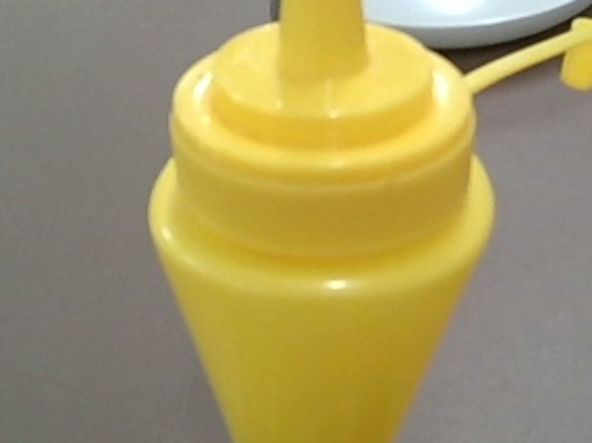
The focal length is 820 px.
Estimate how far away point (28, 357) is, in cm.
30.0
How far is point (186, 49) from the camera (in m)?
0.436
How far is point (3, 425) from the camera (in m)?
0.280
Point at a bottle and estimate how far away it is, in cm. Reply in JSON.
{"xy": [321, 201], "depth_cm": 8.7}
